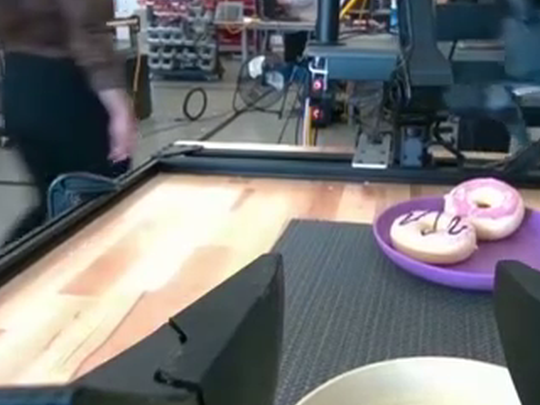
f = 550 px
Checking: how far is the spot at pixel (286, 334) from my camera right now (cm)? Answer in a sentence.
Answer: Seen from the camera, the spot at pixel (286, 334) lies at a depth of 40.3 centimeters.
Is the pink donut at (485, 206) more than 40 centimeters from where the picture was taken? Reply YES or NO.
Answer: YES
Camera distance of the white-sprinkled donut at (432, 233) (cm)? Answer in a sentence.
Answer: The estimated depth of the white-sprinkled donut at (432, 233) from the camera is 50.3 centimeters.
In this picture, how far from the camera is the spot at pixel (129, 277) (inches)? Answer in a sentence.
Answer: The depth of the spot at pixel (129, 277) is 20.2 inches.
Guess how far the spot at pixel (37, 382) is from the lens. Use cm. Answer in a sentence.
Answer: Looking through the camera, the spot at pixel (37, 382) is about 37.9 centimeters away.
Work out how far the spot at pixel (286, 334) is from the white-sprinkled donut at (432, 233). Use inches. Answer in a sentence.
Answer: The distance of the spot at pixel (286, 334) from the white-sprinkled donut at (432, 233) is about 7.3 inches.
